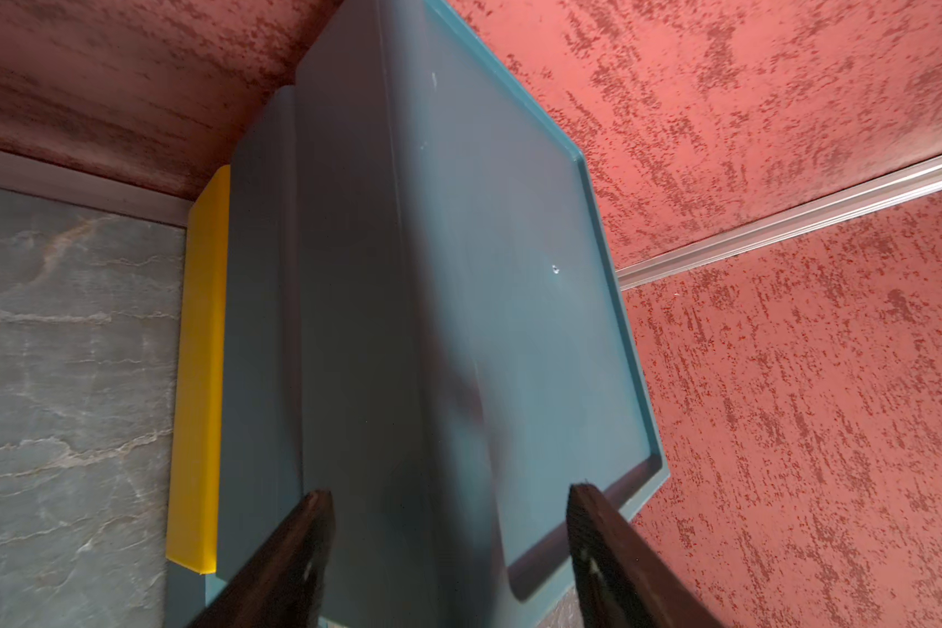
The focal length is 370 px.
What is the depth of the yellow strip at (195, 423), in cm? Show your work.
Real size ≈ 19.5 cm
Opposite edges: (190, 570), (204, 190)
Size in the image = √((204 - 190)² + (570 - 190)²) = 380 px
Distance from the camera = focal length · real size / size in the image = 370 · 19.5 / 380 = 19.0 cm
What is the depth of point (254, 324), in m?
0.163
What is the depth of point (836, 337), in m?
0.536
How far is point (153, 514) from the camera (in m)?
0.212
